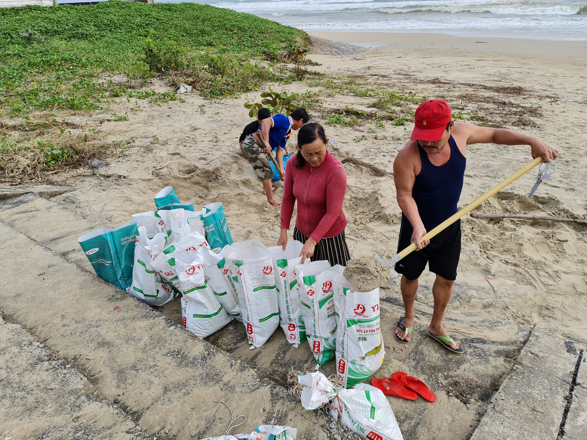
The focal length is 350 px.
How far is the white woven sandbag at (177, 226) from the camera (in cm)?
258.0
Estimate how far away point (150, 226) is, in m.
2.775
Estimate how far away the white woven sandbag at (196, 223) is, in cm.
272.1
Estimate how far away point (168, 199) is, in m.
3.057
